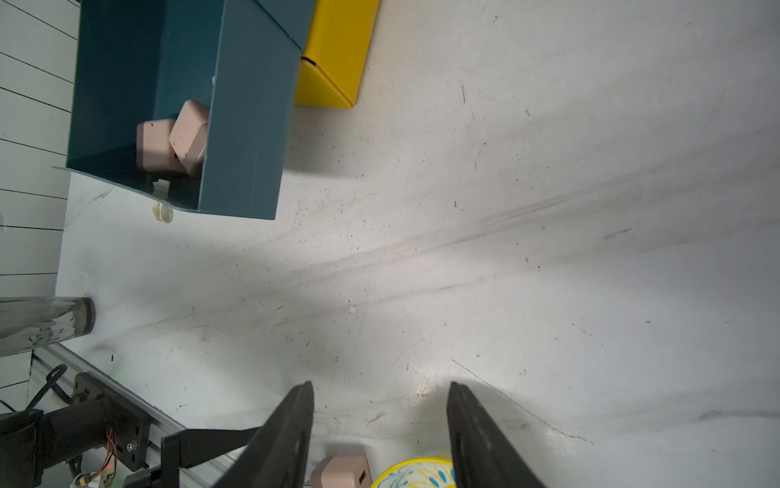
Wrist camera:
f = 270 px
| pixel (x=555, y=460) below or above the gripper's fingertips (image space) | below |
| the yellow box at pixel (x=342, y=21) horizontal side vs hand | left |
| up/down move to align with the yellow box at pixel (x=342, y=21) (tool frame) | up 14 cm |
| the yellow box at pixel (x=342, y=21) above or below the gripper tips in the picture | above |
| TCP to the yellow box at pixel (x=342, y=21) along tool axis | 21 cm |
